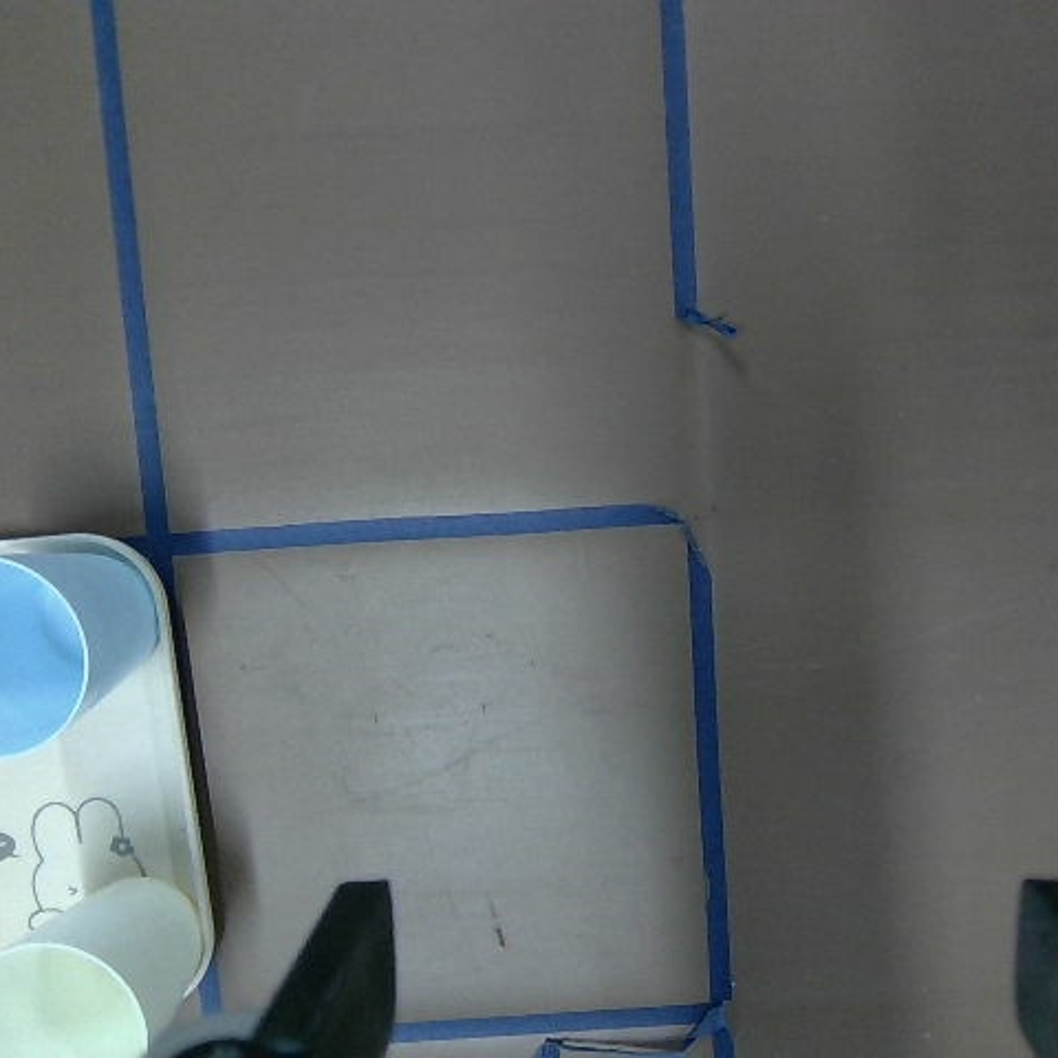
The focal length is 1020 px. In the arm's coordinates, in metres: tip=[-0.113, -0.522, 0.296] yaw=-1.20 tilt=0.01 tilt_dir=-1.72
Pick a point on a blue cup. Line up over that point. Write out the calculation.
Blue cup: pixel (36, 638)
Going straight down, the gripper lands at: (660, 589)
Gap right in the picture ~ -0.277 m
Gap up in the picture ~ -0.018 m
Picture right, in the arm's axes = (cos(yaw), sin(yaw)) = (cos(-1.20), sin(-1.20)) = (0.362, -0.932)
Picture up, in the arm's axes = (-sin(yaw), cos(yaw)) = (0.932, 0.362)
Move = gap right * picture right + gap up * picture up = -0.277 * (0.362, -0.932) + (-0.018) * (0.932, 0.362) = (-0.117, 0.252) m
Goal = tip + move = (-0.113, -0.522) + (-0.117, 0.252) = (-0.230, -0.270) m
Distance to move = sqrt((-0.117)**2 + 0.252**2) = 0.278 m
Lined up before the move (within 0.02 m)? 0.278 >= 0.02, so no
